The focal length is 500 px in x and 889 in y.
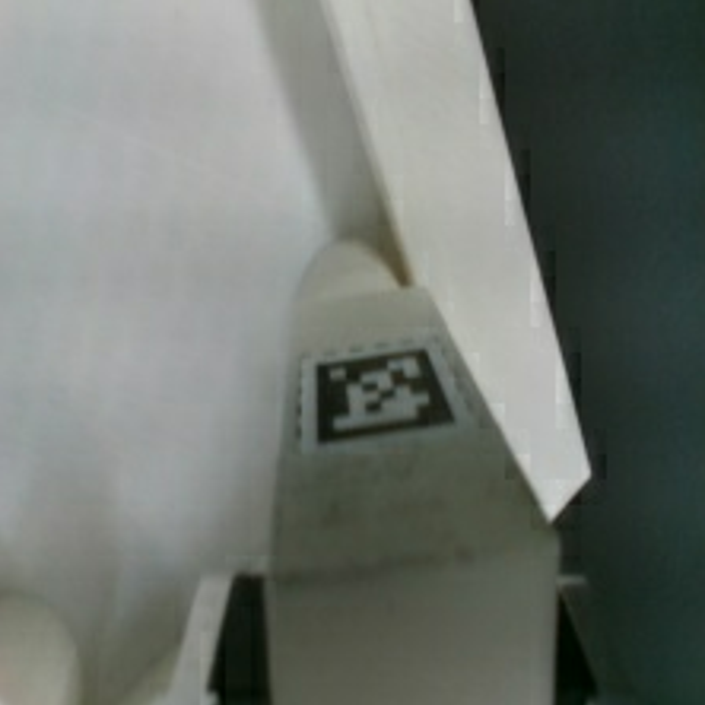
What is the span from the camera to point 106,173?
0.439 feet

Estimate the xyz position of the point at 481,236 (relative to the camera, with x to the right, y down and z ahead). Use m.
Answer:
(0.031, -0.016, 0.120)

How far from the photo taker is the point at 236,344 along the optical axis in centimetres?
14.5

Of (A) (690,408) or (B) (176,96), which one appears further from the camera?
(A) (690,408)

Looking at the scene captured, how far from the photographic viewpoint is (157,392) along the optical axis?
14.5 cm

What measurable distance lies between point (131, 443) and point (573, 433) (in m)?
0.123

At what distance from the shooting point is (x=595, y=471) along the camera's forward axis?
166mm

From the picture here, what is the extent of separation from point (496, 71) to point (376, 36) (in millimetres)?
47

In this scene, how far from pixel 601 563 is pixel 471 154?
0.104m

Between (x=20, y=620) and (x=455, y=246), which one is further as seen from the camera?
(x=20, y=620)

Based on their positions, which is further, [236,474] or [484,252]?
[236,474]

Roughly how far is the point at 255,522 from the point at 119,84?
7.9 cm

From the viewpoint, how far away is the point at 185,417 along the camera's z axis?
147 mm

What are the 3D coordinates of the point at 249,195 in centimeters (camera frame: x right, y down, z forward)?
(-2.8, -2.4, 13.9)

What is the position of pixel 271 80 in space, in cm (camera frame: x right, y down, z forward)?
(-2.2, -4.1, 13.4)

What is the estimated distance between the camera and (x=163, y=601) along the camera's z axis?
0.510 ft

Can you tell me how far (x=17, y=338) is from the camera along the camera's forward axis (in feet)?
0.455

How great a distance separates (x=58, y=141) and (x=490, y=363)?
11.6cm

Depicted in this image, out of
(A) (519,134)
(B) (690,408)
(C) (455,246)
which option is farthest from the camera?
(B) (690,408)

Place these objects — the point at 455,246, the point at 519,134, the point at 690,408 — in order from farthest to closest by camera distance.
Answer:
the point at 690,408 > the point at 519,134 > the point at 455,246

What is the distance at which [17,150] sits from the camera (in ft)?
0.429

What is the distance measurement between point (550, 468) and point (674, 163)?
6.9cm

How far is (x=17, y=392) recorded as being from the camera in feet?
0.462
